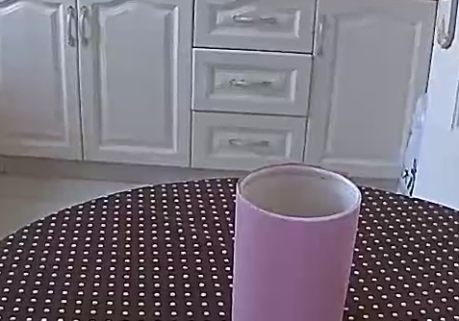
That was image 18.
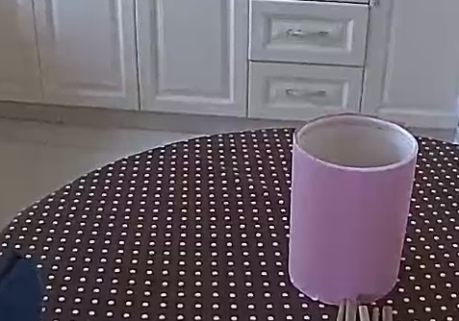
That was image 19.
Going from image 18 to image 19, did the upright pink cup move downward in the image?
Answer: no
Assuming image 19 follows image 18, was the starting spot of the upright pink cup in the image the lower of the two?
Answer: yes
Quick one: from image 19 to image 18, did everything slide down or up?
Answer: down
